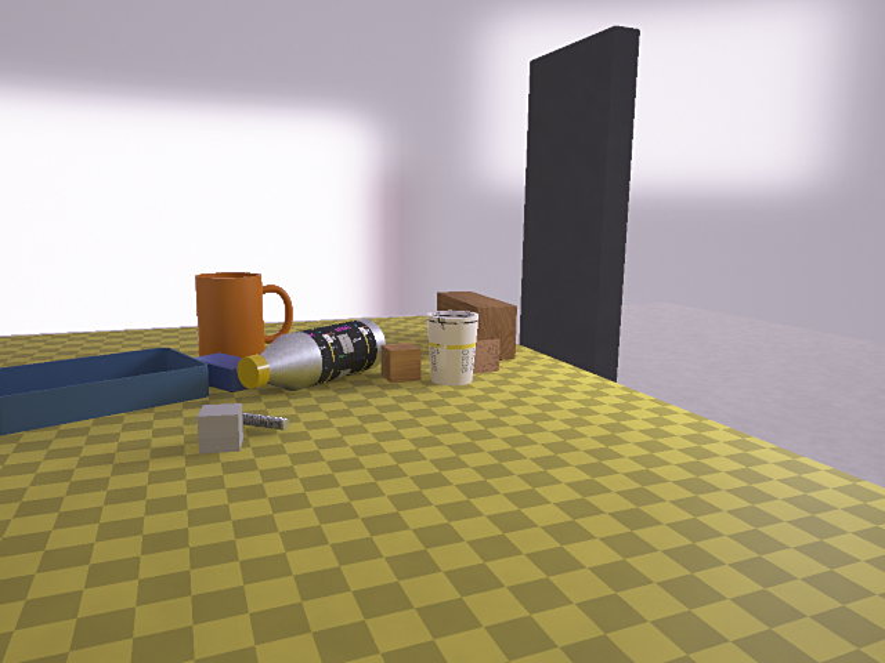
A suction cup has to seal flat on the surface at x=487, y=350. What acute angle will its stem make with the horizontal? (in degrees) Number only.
0
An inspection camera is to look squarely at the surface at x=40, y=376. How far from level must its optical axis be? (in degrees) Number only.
0
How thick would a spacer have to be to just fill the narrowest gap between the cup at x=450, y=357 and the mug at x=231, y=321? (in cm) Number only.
18.8
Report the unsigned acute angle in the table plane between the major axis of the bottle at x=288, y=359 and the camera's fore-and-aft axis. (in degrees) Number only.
33
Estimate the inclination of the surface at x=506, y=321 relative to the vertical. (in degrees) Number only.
0
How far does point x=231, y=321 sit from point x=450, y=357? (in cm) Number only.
24.9
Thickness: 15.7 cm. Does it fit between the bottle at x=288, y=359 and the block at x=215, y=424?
no
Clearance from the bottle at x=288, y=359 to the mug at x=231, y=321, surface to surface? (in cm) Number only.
7.7
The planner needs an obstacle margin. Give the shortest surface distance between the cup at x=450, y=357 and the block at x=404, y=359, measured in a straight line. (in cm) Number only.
0.8
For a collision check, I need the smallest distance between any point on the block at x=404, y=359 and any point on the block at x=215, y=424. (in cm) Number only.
20.0
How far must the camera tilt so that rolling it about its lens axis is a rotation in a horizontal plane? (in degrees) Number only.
80
